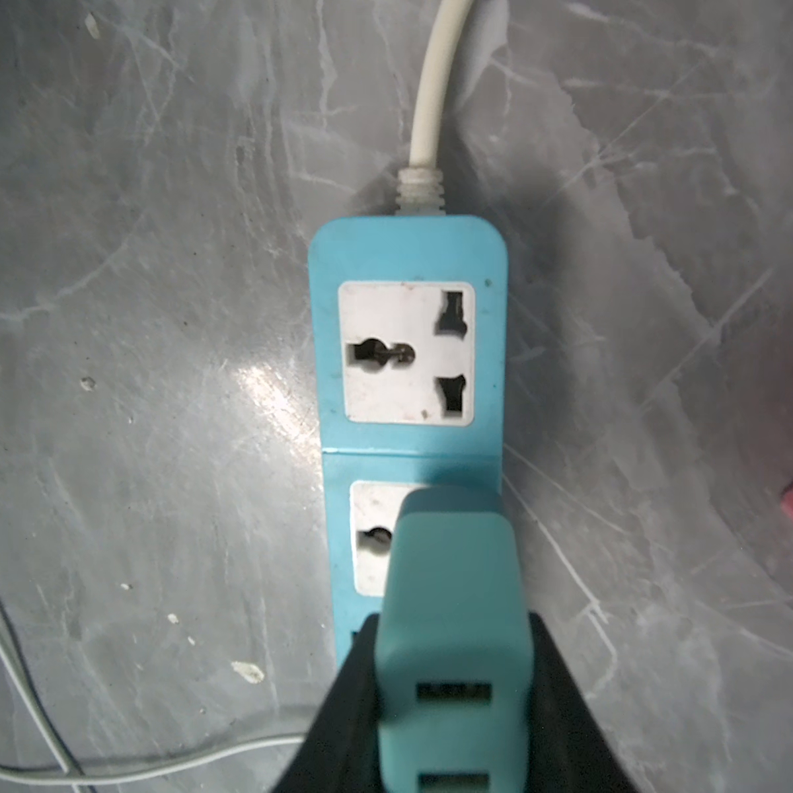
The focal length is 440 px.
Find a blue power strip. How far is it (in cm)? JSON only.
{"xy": [440, 249], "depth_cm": 10.1}
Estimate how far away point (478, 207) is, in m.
0.128
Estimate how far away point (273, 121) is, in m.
0.129
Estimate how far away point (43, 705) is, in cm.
19.4
